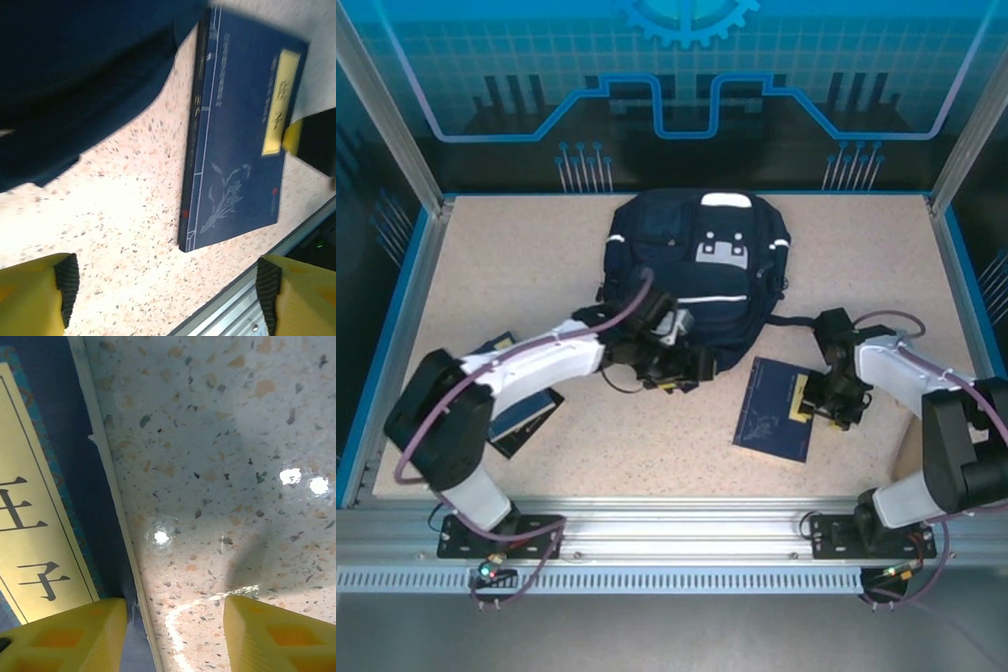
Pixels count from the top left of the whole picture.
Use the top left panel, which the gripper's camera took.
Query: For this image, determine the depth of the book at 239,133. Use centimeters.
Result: approximately 22.8 cm
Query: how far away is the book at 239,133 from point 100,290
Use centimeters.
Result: approximately 16.2 cm
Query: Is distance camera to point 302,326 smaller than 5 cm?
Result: no
